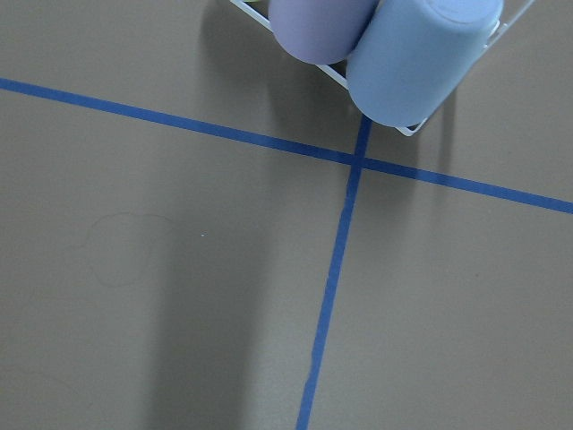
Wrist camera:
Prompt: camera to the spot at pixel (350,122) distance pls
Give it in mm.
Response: 386 mm

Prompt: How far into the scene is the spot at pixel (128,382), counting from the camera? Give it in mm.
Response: 389 mm

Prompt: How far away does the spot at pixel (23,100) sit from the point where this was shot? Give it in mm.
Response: 407 mm

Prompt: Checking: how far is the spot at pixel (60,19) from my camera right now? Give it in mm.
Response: 409 mm

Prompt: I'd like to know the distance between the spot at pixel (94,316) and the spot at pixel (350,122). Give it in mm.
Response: 305 mm

